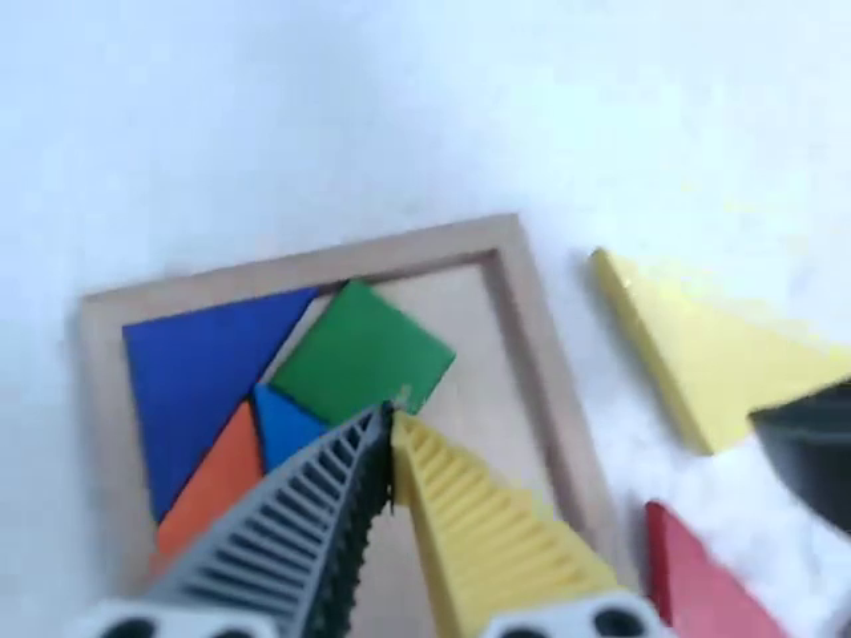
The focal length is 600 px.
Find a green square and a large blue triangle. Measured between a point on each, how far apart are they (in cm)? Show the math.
Green square: pixel (362, 351), depth ≈ 15.9 cm
Large blue triangle: pixel (201, 366), depth ≈ 15.0 cm
Gap across the image ≈ 3.9 cm
Depth gap = 15.9 - 15.0 = 0.9 cm
Total distance = √(gap across the image² + depth gap²) = √(3.9² + 0.9²) = 4.0 cm
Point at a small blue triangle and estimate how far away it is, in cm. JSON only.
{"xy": [286, 419], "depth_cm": 15.1}
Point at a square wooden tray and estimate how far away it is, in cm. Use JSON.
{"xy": [539, 360], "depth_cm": 17.0}
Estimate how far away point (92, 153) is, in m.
0.168
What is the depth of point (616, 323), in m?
0.187
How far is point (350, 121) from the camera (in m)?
0.186
